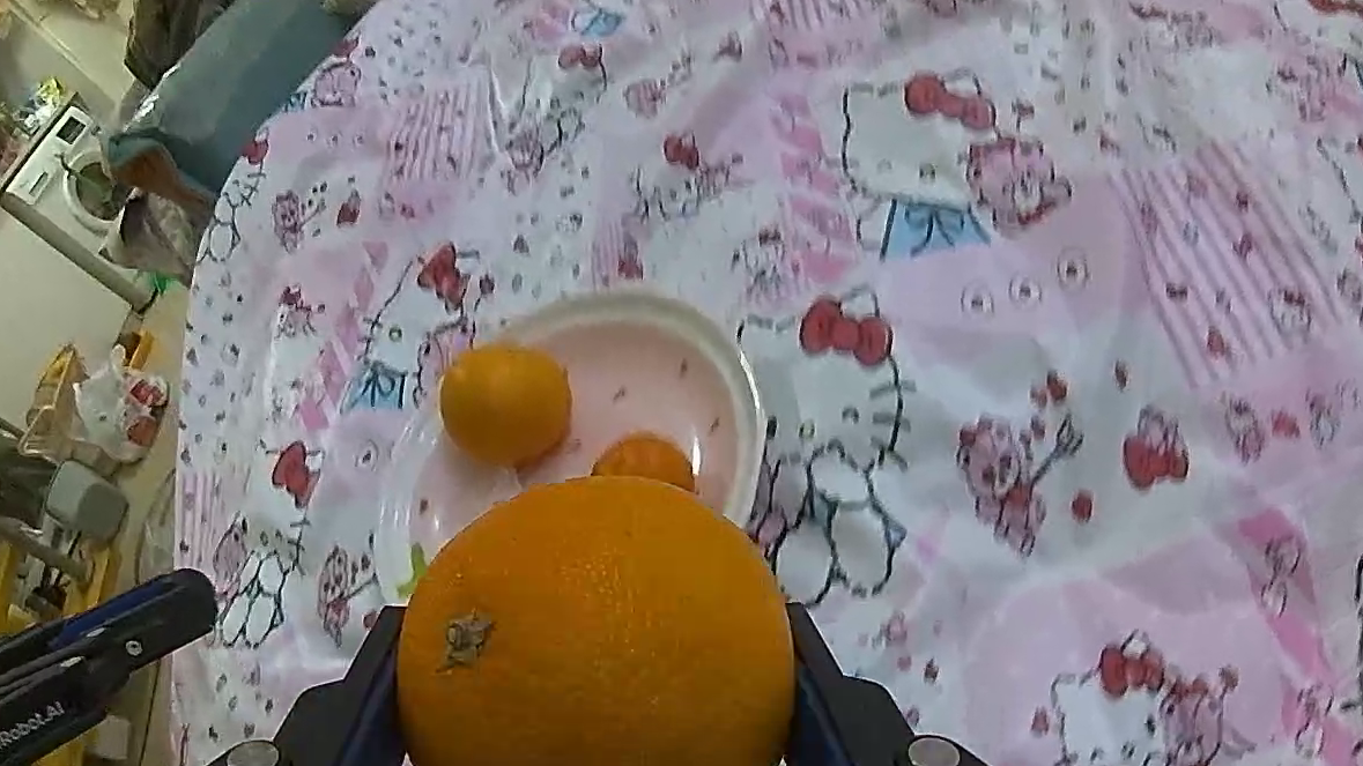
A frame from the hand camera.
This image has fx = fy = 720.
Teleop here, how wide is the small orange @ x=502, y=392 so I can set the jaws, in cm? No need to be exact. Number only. 6
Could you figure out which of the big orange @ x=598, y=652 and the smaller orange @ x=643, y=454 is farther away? smaller orange
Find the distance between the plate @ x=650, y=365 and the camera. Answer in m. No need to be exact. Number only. 0.35
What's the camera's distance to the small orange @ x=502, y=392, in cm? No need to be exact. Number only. 33
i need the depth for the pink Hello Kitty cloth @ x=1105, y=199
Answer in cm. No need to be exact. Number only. 23
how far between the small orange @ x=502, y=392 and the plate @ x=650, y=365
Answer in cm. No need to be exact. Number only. 7
